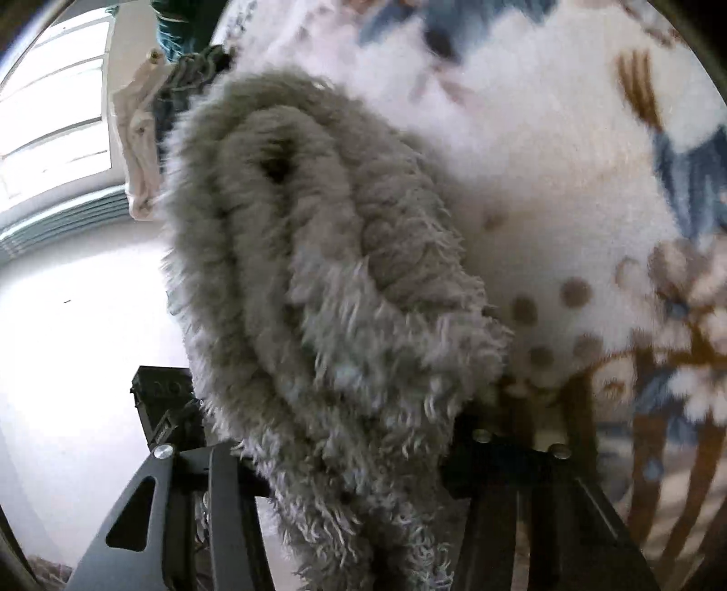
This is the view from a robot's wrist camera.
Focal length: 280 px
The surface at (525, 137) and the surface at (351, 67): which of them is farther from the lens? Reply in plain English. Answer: The surface at (351, 67) is farther.
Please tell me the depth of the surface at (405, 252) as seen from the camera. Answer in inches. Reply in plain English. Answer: About 2.7 in from the camera.
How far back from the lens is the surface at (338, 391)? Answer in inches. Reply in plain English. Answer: The camera is 2.5 in from the surface at (338, 391).
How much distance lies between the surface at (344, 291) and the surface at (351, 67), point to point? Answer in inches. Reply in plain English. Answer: About 5.3 in, straight-line.
